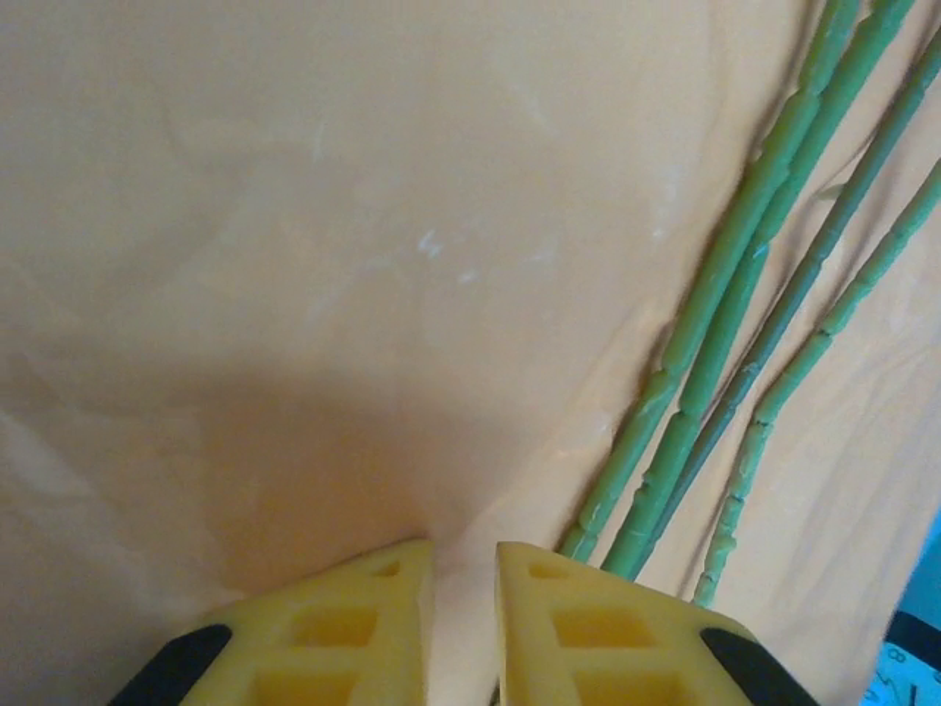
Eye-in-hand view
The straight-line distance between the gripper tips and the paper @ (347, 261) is 6 centimetres.
